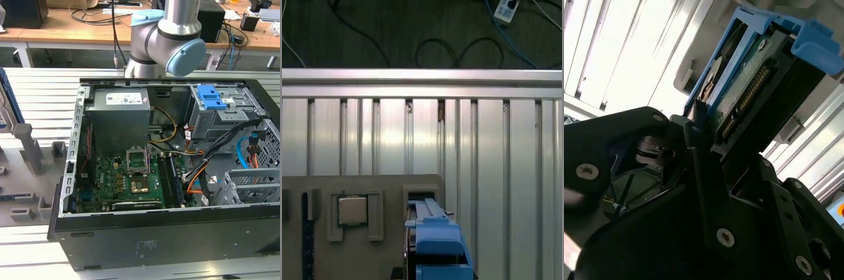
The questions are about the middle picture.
Query: The small square chip near (353, 210): how wide? Answer in a sentence.
Result: It measures about 3.2 cm.
Query: How far into the scene is the small square chip near (353, 210), counting from the camera? Tell me briefly.
Result: 33.4 cm.
